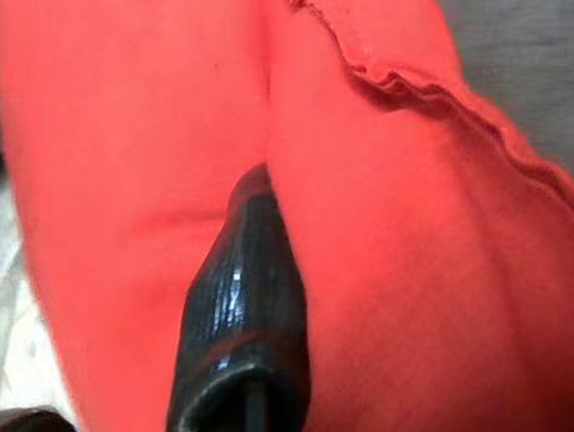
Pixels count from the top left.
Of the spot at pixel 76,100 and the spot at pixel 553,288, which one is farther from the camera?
spot at pixel 76,100
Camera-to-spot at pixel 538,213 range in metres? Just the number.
0.065
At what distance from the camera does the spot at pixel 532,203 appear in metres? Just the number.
0.066
